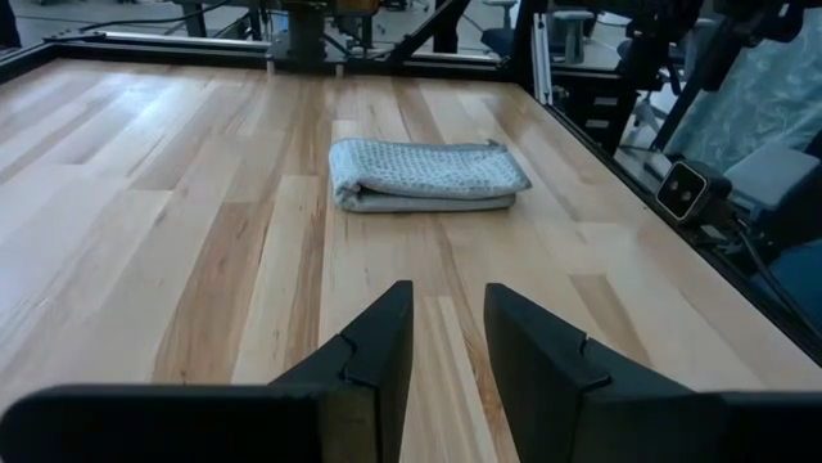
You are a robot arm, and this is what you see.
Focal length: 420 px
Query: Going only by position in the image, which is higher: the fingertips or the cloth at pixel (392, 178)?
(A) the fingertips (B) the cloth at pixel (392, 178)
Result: B
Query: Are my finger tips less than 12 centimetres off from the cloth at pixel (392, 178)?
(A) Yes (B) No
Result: B
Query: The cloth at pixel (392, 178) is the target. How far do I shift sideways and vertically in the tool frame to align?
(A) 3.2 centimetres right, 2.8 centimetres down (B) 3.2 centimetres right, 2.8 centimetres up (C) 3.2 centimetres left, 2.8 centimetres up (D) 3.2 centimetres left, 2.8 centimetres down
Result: D
